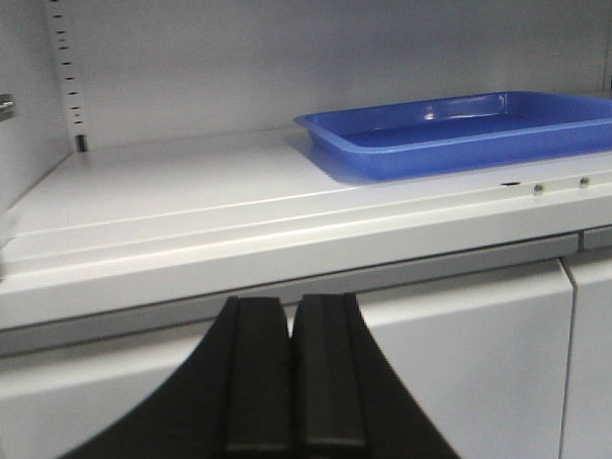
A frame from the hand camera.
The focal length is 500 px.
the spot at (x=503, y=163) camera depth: 45.6 centimetres.
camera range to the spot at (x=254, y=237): 35.4 centimetres.
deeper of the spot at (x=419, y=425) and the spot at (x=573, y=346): The spot at (x=573, y=346).
